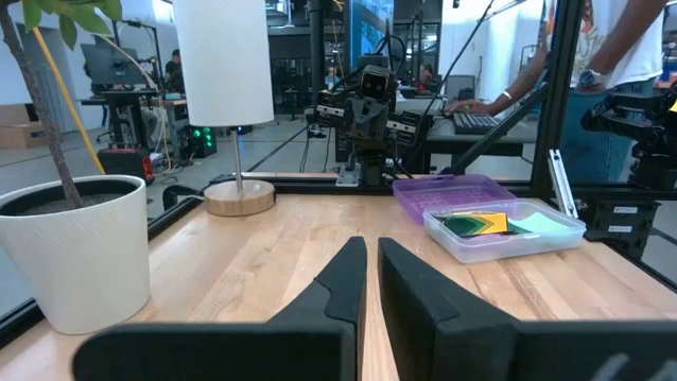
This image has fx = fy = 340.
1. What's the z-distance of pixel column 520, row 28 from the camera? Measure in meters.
4.633 m
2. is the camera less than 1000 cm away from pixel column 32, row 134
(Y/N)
Y
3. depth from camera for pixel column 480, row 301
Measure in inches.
2.6 in
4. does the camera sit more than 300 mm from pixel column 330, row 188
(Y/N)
Y
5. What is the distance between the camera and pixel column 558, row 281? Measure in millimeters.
423 mm
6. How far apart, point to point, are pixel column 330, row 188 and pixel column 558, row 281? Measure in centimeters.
47.5 cm
